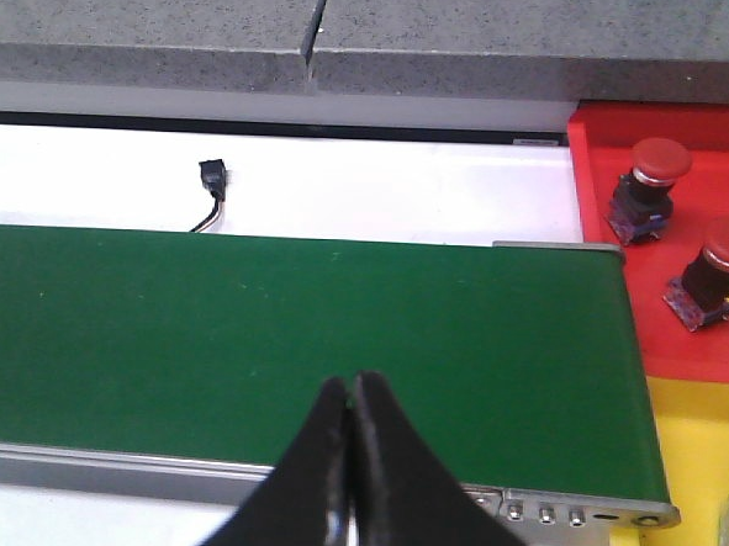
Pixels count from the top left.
additional distance the point at column 222, row 67 beyond the point at column 27, row 415: 166 millimeters.
the point at column 336, row 261 depth estimate: 382 millimeters.
the point at column 35, row 296 depth from viewpoint: 377 millimeters.
the point at column 391, row 342 z-depth: 347 millimeters.
distance camera to the point at column 14, row 515: 365 millimeters.
